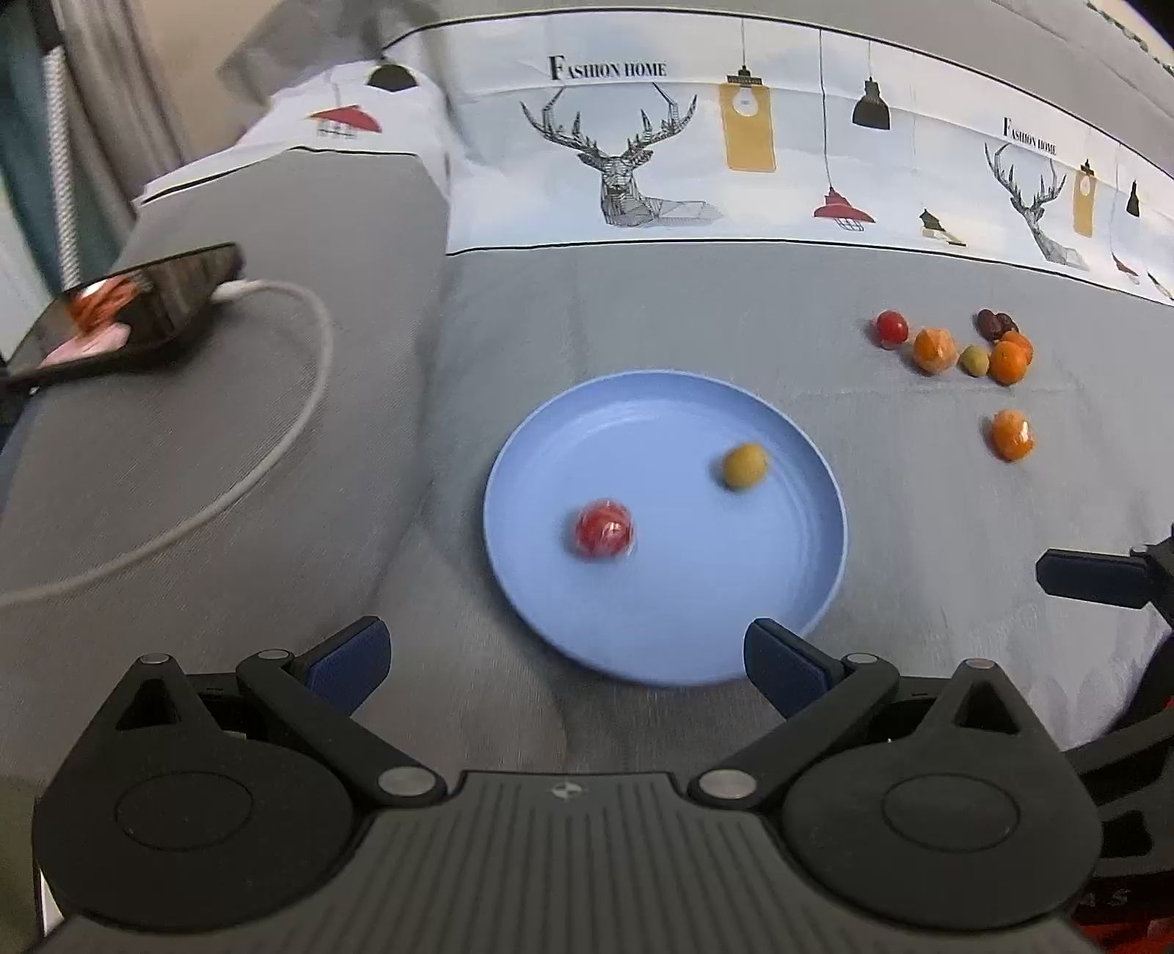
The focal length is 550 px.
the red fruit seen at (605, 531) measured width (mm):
31
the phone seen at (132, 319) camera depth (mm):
182
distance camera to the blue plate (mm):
292
